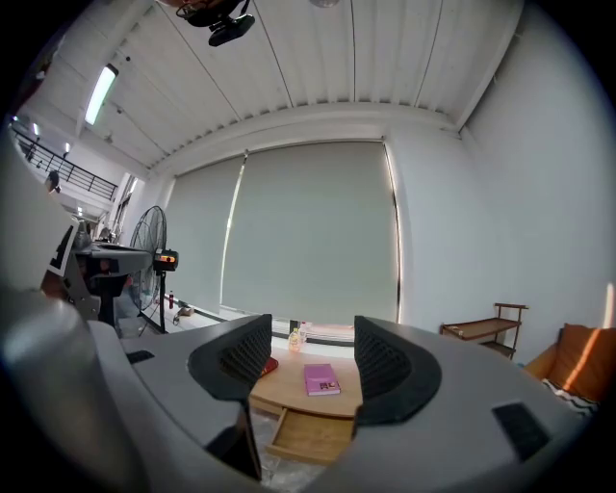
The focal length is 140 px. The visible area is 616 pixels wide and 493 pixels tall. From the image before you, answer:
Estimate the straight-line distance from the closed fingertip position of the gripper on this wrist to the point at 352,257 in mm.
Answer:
1206

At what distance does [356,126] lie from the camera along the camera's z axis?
131.4 cm

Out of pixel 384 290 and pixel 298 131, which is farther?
pixel 298 131

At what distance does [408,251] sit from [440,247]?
10.71 inches

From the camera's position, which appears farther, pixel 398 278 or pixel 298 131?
pixel 298 131

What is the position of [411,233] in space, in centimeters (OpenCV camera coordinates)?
(78.4, -8.9, 103.0)

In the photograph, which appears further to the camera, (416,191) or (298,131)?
(298,131)

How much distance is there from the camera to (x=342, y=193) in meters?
1.38

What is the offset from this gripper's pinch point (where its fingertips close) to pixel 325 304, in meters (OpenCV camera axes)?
(0.120, 0.474, 1.114)

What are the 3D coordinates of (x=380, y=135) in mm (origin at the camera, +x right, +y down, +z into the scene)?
(787, -1273, 1368)

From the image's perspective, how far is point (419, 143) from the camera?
1140 millimetres

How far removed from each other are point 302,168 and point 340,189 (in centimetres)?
50.3

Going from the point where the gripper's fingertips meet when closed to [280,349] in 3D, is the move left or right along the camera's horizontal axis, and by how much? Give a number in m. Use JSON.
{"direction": "left", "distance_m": 0.252}

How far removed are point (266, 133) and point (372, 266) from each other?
1.93m

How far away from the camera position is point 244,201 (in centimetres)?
155.5

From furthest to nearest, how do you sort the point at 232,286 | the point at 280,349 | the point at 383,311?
the point at 232,286 > the point at 383,311 > the point at 280,349

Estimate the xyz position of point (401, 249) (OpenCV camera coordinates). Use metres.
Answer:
(0.795, 0.046, 1.185)

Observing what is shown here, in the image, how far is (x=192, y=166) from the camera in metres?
1.84

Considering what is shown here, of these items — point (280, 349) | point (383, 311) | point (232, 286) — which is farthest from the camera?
point (232, 286)

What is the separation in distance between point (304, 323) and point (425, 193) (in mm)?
1597

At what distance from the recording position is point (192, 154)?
1682 mm

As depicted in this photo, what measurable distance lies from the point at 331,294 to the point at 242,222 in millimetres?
1194

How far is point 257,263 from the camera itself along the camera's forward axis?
139.2 centimetres

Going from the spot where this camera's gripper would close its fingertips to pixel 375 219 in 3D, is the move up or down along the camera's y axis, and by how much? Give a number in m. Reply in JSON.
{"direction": "up", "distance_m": 0.292}

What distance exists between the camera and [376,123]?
1.25 m

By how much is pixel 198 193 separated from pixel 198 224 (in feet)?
1.77

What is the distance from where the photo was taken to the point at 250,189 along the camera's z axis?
1.57m
